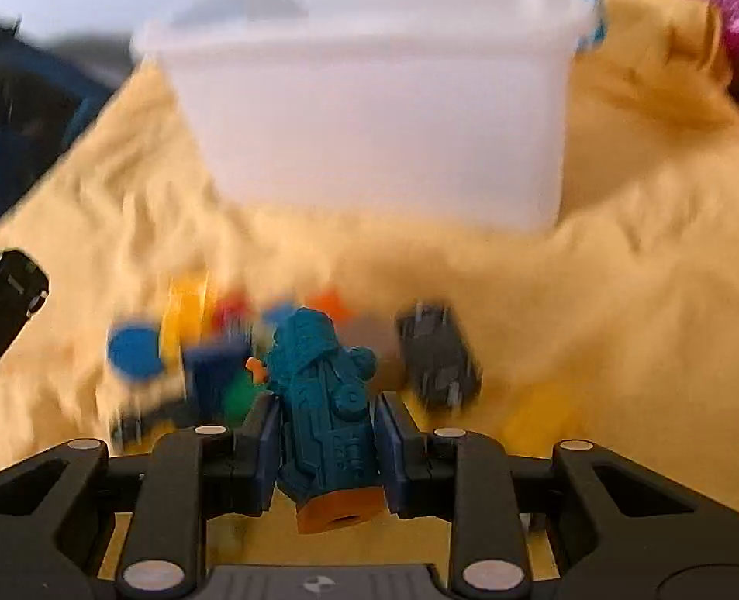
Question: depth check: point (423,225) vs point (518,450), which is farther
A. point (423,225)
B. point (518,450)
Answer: A

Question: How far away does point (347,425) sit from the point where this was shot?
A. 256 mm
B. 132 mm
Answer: B

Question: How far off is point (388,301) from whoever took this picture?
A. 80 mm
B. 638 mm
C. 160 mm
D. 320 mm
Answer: D

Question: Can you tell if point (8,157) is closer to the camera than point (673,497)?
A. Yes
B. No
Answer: B

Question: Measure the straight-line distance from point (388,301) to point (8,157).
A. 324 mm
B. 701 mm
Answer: B

